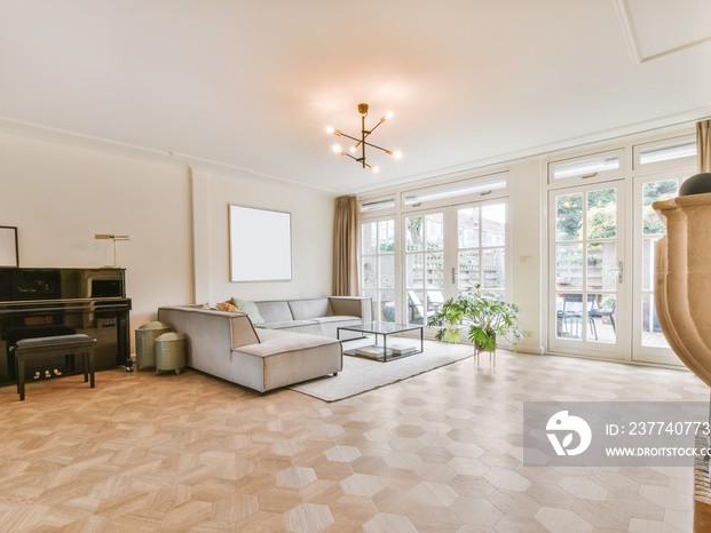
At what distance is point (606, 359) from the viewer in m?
4.46

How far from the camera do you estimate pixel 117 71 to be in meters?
2.63

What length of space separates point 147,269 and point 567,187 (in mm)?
5436

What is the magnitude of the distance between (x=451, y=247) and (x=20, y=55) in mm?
5132

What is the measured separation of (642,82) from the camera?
3.07 meters

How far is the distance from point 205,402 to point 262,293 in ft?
9.76

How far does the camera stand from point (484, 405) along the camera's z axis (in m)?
2.95

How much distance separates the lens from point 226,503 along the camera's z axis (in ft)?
5.46

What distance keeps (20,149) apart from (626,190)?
6673 millimetres

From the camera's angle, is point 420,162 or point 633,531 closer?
point 633,531

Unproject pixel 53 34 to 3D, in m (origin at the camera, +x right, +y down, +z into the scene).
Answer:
(-1.89, -1.45, 2.22)

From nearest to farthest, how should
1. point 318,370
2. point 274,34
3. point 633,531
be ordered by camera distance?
1. point 633,531
2. point 274,34
3. point 318,370

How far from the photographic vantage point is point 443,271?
5818 mm

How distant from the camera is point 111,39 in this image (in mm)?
2284

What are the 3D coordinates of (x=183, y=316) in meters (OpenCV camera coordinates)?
(-1.94, 0.56, 4.04)

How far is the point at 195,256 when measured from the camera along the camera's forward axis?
4993mm

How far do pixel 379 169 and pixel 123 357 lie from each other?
13.4 feet

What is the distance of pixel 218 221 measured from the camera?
5287 millimetres

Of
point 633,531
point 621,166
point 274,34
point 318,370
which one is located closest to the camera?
point 633,531

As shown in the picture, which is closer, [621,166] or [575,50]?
[575,50]

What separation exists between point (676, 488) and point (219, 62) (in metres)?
3.64

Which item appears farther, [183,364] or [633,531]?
[183,364]

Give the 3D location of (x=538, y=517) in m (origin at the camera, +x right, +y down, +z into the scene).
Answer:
(0.78, 1.07, 1.59)
